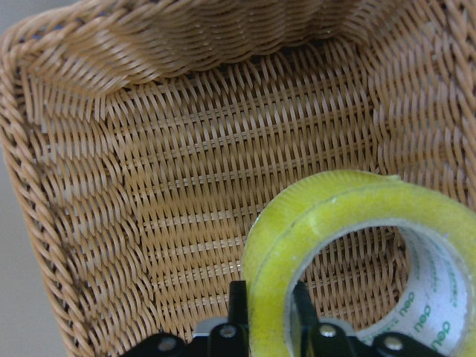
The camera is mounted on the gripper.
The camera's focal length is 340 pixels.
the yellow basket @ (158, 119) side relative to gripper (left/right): left
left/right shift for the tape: right 2.1 centimeters
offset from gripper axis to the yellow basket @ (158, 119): left 6.9 centimeters, up 9.0 centimeters
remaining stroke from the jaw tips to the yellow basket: 8.3 centimeters
